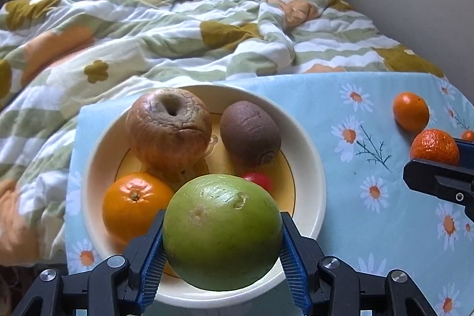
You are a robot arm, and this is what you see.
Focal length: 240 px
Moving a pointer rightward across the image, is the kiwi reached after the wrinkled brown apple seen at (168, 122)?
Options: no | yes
yes
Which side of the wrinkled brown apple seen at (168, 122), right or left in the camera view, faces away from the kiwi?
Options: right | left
left
